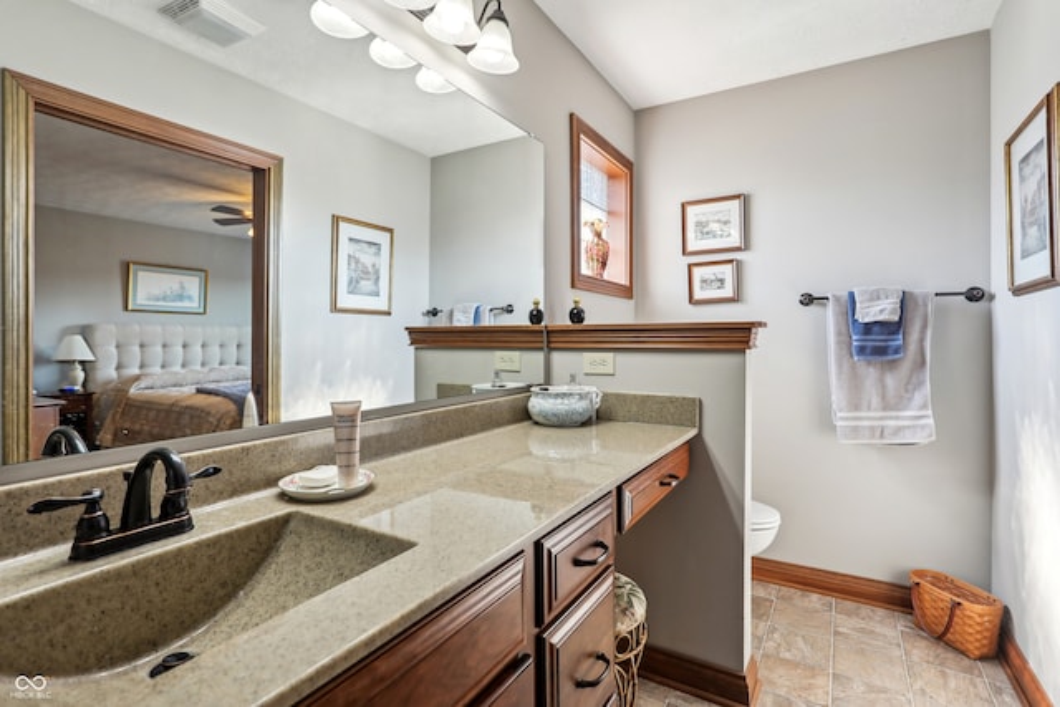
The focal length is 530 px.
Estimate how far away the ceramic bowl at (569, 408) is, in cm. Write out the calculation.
Opposite edges: (526, 404), (600, 404)
True span ~ 25.3 cm
Span in pixels = 600 - 526 = 74 px
Depth = focal length * true span / span in pixels = 530 * 25.3 / 74 = 181.2 cm
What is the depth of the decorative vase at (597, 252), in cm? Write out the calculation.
Opposite edges: (598, 218), (597, 278)
True span ~ 30.0 cm
Span in pixels = sqrt((598 - 597)**2 + (278 - 218)**2) = 60 px
Depth = focal length * true span / span in pixels = 530 * 30.0 / 60 = 265.0 cm
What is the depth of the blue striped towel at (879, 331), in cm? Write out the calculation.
Opposite edges: (864, 290), (864, 361)
True span ~ 31.7 cm
Span in pixels = 361 - 290 = 71 px
Depth = focal length * true span / span in pixels = 530 * 31.7 / 71 = 236.6 cm
